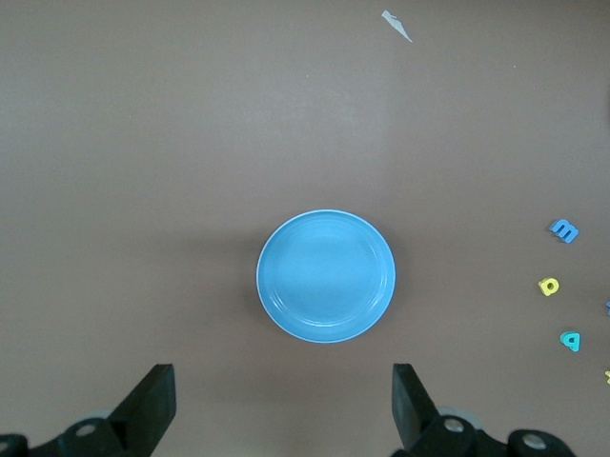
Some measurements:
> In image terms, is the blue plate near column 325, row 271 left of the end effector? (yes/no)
No
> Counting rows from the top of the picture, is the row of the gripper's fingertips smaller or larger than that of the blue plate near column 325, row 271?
Larger
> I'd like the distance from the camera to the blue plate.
53.9 cm
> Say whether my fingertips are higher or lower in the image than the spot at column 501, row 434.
Higher
